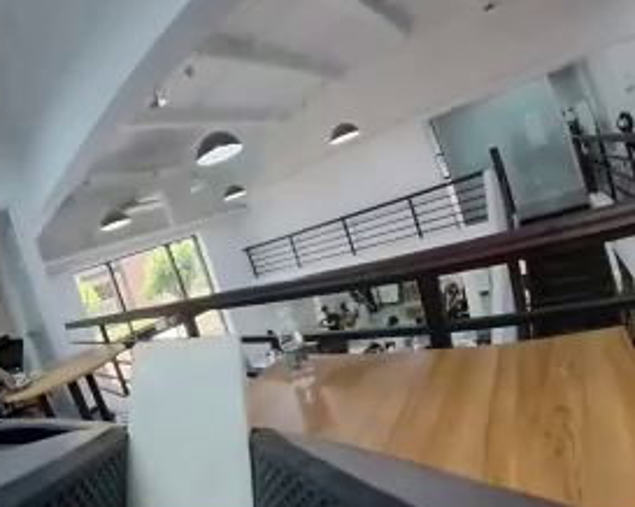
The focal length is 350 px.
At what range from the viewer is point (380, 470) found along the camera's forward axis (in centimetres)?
8.4

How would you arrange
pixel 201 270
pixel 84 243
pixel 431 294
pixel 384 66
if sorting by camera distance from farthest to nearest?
1. pixel 201 270
2. pixel 384 66
3. pixel 84 243
4. pixel 431 294

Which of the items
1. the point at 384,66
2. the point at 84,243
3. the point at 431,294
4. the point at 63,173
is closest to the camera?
the point at 431,294

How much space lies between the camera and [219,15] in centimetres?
122.2

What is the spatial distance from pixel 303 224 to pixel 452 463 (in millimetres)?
6488

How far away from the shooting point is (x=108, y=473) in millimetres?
77

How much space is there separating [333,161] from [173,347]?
6490mm

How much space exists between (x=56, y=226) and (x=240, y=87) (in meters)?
3.535

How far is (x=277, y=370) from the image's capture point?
3.584 ft

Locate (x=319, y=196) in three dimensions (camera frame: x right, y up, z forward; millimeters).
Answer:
(60, 1044, 6617)

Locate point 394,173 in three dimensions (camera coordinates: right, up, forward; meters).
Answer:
(1.268, 1.288, 5.921)

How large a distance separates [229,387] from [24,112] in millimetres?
3513

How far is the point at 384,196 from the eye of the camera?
6.073 m

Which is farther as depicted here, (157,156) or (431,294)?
(157,156)

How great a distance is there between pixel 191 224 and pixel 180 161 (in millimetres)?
1224

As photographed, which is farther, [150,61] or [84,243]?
[84,243]

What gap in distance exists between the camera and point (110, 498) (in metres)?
0.076

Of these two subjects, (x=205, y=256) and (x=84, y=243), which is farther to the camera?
(x=205, y=256)

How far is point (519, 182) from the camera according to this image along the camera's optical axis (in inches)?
212.82

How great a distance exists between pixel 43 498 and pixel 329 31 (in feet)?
17.468

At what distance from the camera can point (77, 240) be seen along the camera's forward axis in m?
4.698

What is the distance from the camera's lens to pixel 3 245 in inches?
99.71

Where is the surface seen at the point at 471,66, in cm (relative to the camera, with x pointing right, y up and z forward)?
(241.0, 272.1, 510.3)
